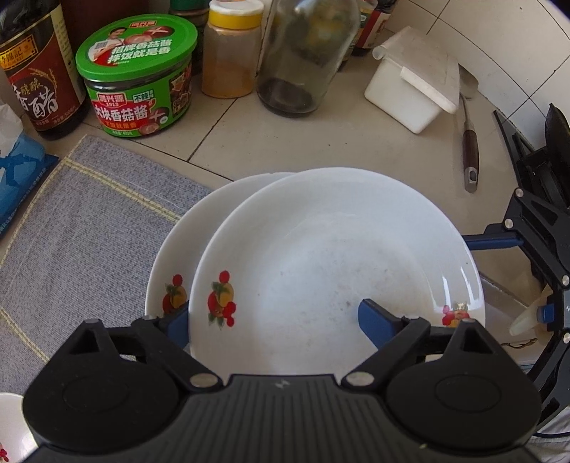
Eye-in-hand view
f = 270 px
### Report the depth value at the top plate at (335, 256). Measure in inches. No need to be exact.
6 in

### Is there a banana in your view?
No, there isn't.

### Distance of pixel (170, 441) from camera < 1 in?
No

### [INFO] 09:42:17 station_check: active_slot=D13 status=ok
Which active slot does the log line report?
The log line reports active slot D13.

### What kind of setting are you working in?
A kitchen countertop

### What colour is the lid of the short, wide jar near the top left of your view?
The lid is green.

